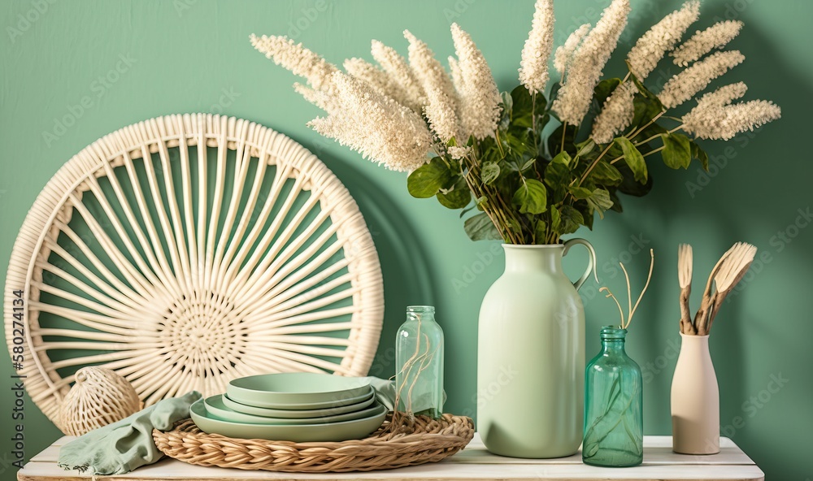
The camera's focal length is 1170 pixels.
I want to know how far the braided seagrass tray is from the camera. About 1.48 m.
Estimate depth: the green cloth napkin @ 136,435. About 1.57 m.
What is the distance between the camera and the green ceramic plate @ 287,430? About 1.50 m.
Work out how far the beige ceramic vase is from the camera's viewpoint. About 1.63 m.
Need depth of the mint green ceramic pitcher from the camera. About 1.59 m.
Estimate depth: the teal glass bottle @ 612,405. About 1.56 m.
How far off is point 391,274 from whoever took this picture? About 1.84 m.
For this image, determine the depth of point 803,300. About 1.79 m.
